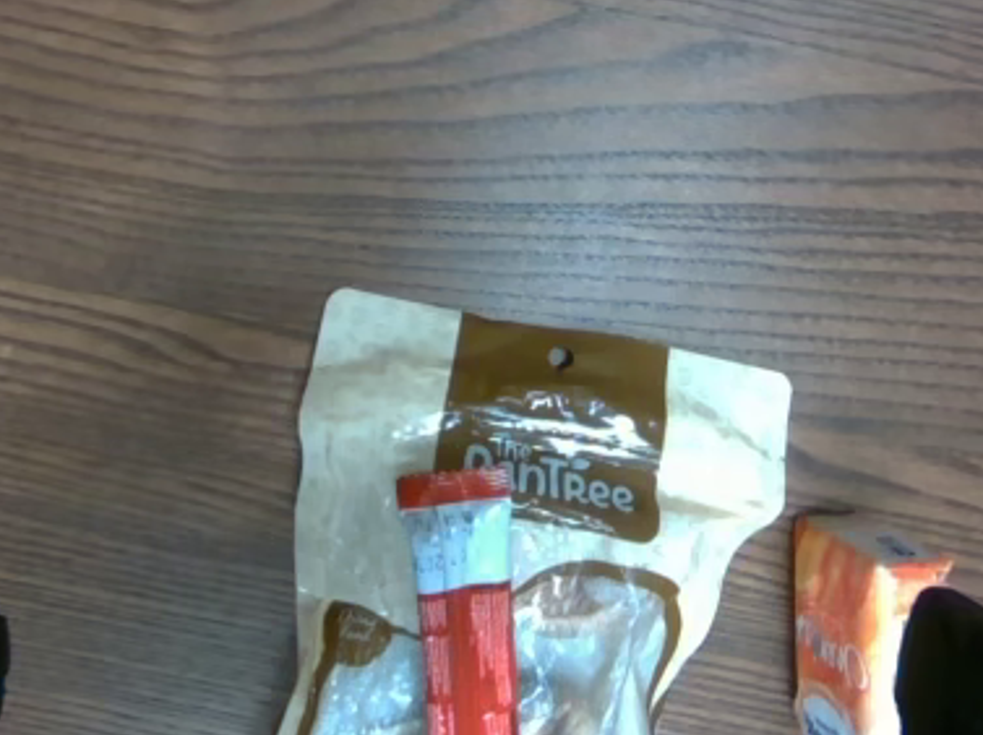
Operator: How far ahead of your fingertips is the snack bag at (x=632, y=426), counting only the way the gripper faces?
Robot: 15.5 cm
Operator: how much to nudge the hand left or right for the snack bag at (x=632, y=426)
Robot: 6.0 cm right
